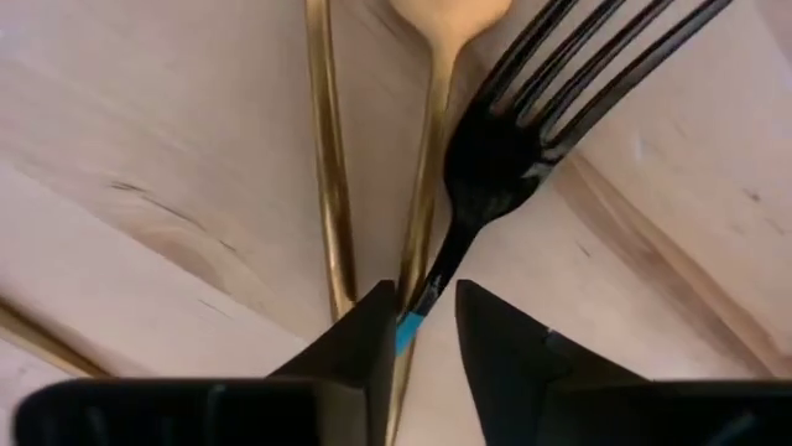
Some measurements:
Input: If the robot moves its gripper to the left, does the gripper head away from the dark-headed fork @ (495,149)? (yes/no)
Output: Yes
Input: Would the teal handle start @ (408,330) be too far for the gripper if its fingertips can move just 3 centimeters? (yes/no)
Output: No
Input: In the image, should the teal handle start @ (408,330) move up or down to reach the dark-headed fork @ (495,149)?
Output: up
